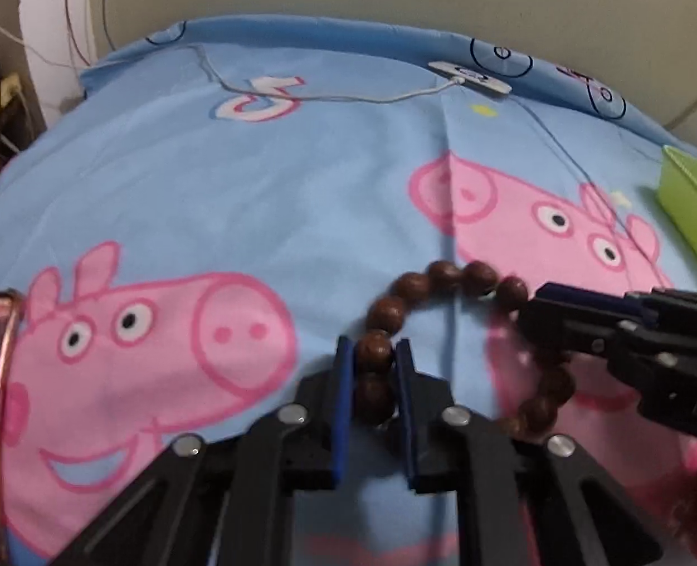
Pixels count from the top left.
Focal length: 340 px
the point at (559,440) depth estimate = 63 millimetres
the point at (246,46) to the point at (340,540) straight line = 465 millimetres
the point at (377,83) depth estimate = 284 millimetres
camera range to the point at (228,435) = 108 millimetres
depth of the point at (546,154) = 244 millimetres
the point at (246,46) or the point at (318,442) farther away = The point at (246,46)
